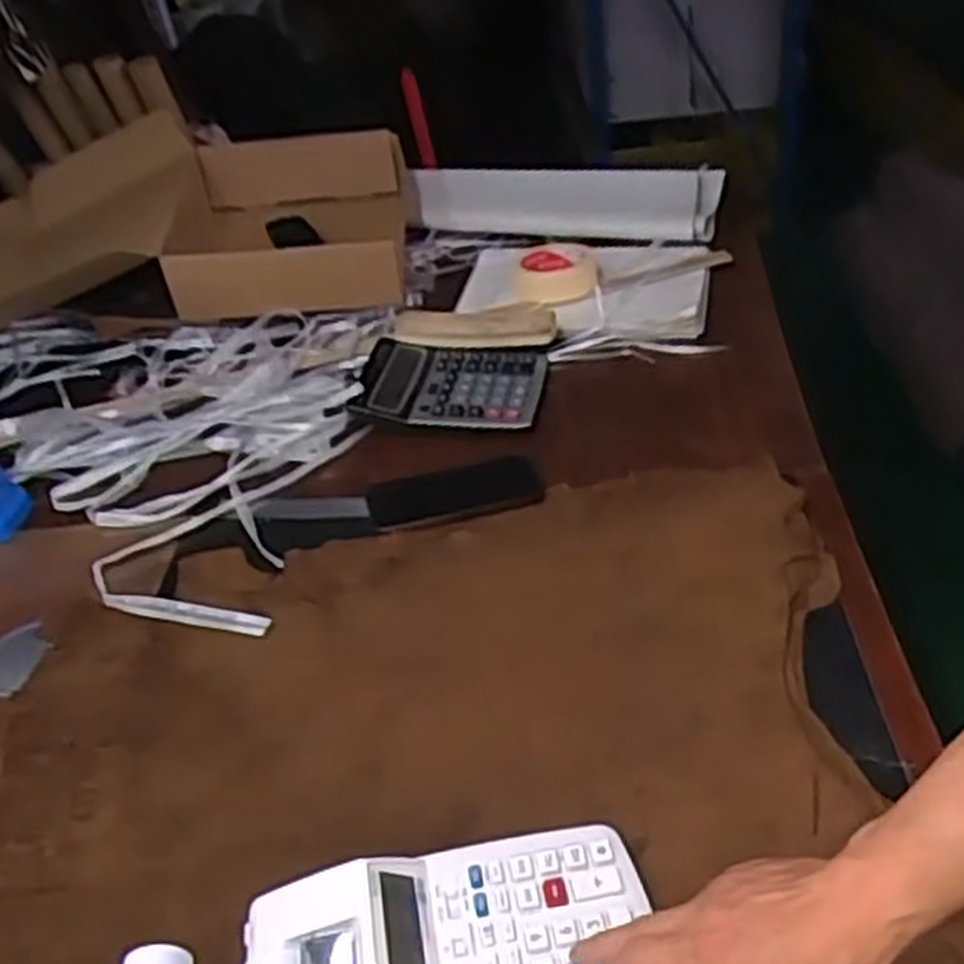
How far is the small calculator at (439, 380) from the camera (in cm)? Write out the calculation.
Endpoints: (361, 380), (543, 392)
True size ≈ 19.2 cm
Apparent size = √((543 − 361)² + (392 − 380)²) = 182 px
Focal length ≈ 1000 px
Distance = focal length × true size / apparent size = 1000 × 19.2 / 182 = 105.5 cm
